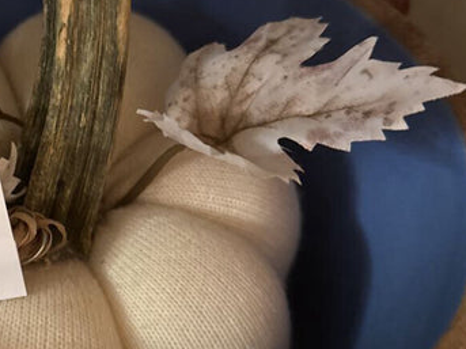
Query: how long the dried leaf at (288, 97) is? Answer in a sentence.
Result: That's around 107 mm.
